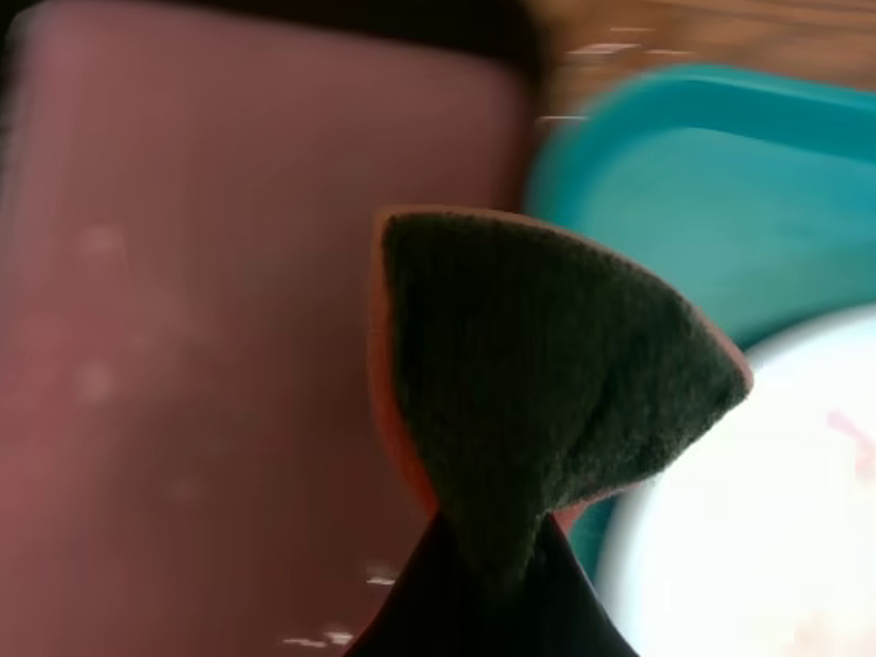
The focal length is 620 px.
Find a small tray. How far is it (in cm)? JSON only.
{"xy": [808, 199], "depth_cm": 19.7}
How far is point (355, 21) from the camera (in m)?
0.20
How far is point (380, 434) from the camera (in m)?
0.20
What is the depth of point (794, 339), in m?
0.19
